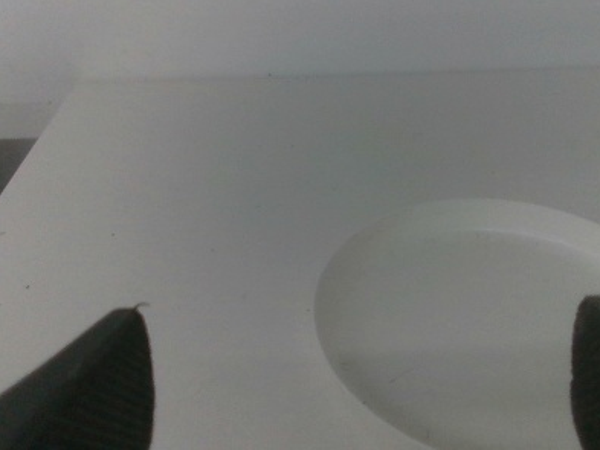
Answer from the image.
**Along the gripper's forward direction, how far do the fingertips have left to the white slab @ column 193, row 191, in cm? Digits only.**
34

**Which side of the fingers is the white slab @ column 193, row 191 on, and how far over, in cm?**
left by 10

